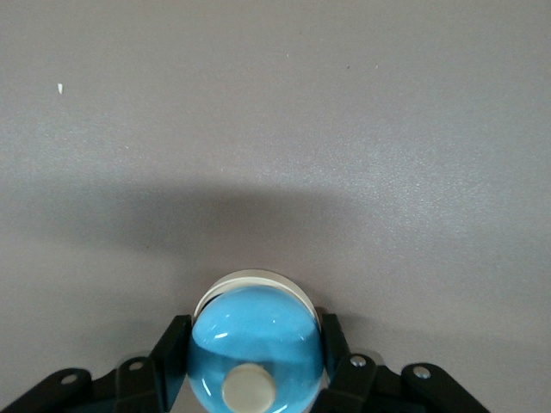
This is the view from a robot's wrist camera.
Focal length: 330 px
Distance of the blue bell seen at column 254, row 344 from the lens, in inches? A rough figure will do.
5 in
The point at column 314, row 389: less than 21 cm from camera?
Yep
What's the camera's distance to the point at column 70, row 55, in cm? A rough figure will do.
16 cm
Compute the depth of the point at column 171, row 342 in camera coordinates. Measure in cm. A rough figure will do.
13 cm
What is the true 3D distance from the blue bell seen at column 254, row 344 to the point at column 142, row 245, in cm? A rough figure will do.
8 cm
